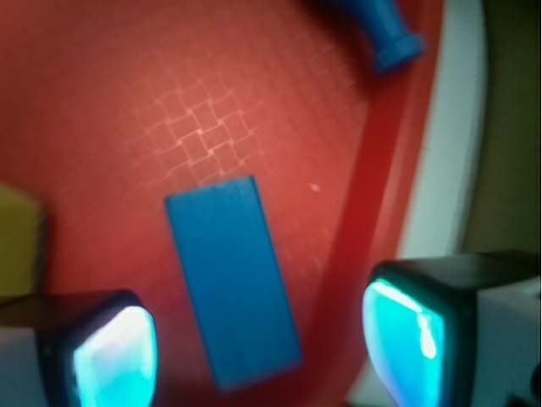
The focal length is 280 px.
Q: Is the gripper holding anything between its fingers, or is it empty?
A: The gripper is empty, with its fingers apart.
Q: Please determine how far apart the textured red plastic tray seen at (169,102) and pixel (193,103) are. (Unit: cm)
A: Somewhere around 0.9 cm.
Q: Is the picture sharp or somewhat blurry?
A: Somewhat blurry
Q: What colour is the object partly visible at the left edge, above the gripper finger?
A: Dull yellow
